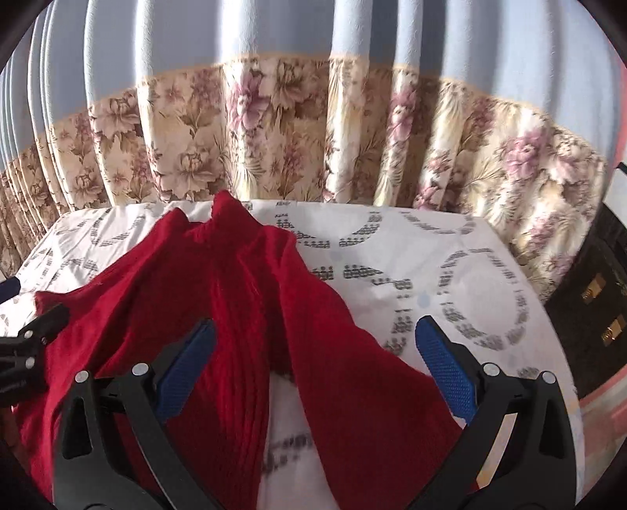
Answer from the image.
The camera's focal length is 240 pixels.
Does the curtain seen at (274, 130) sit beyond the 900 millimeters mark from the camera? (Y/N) N
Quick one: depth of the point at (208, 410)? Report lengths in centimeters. 14.4 centimeters
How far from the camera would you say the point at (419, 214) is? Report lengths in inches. 15.3 inches
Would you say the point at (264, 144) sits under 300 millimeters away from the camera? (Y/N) N
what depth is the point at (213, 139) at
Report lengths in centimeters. 51.5 centimeters
